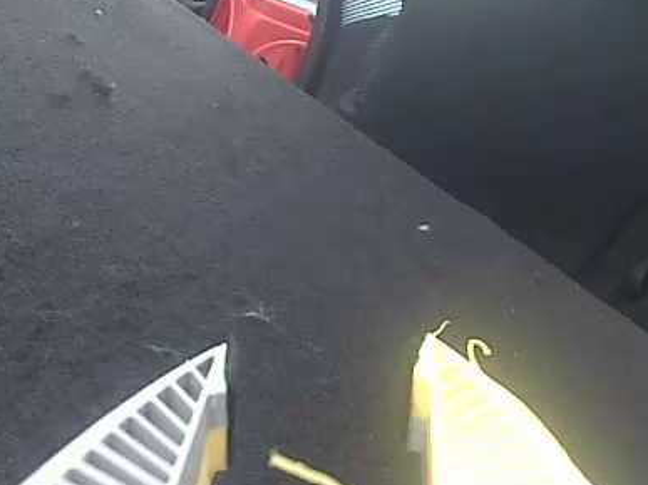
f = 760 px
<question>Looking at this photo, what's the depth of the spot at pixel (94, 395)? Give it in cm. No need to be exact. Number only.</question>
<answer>28</answer>
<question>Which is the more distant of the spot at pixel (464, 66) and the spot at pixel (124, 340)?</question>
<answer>spot at pixel (464, 66)</answer>
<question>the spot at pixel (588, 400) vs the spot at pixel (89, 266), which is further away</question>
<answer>spot at pixel (588, 400)</answer>
